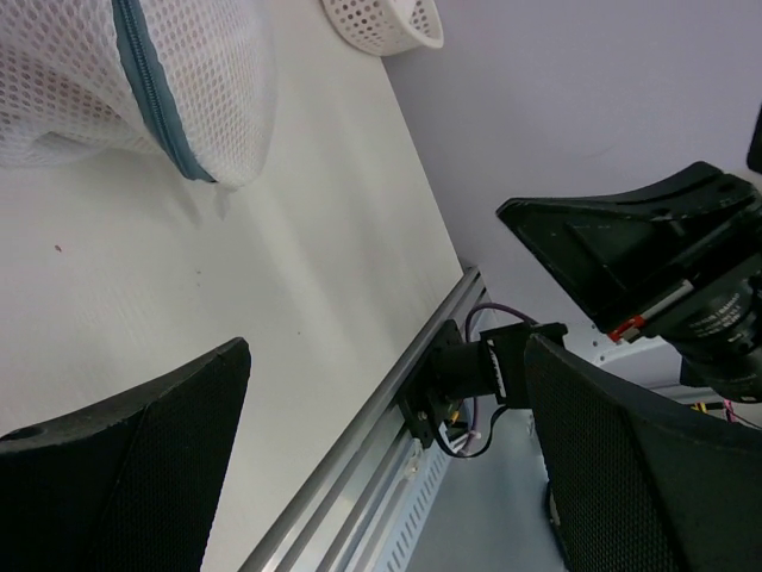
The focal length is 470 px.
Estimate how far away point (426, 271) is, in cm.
63.3
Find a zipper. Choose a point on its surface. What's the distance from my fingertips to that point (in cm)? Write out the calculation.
Where the fingertips would meet: pixel (382, 346), depth ≈ 14.9 cm
Zipper: pixel (147, 78), depth ≈ 16.7 cm
Forward = object depth - fingertip depth = 16.7 - 14.9 = 1.8 cm
Right of the fingertips ≈ -8.5 cm
Down from the fingertips ≈ -9.4 cm
Straight-line distance = √(forward² + right² + down²) = √(1.8² + (-8.5)² + (-9.4)²) = 12.8 cm
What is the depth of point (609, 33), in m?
0.63
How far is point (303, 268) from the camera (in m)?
0.40
